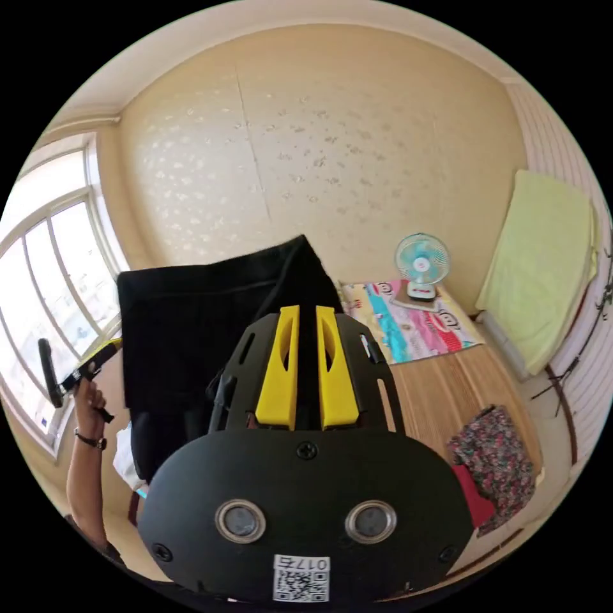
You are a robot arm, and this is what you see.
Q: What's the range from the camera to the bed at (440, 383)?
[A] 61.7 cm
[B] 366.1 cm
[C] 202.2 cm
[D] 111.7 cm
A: A
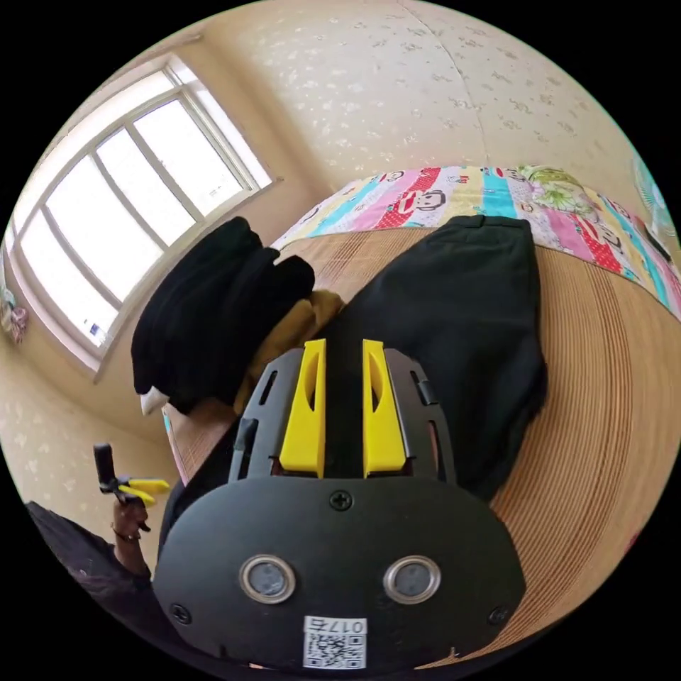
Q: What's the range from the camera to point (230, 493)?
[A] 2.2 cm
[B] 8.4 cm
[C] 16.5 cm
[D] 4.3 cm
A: D
